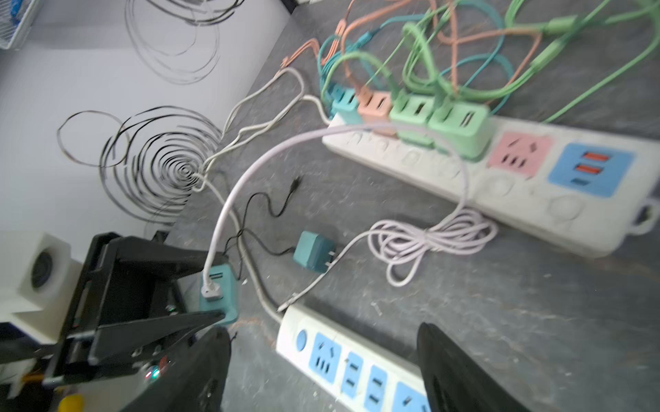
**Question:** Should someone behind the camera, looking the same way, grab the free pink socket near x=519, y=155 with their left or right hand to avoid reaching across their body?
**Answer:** right

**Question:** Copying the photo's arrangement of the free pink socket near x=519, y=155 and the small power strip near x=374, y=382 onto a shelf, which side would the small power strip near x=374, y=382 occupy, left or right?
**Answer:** left

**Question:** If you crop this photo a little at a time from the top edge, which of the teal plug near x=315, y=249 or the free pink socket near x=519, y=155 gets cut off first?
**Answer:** the free pink socket

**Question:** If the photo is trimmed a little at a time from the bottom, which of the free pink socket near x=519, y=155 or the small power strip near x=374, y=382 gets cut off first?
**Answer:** the small power strip

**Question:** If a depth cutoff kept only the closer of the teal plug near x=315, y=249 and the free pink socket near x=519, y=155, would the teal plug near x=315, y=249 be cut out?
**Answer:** yes

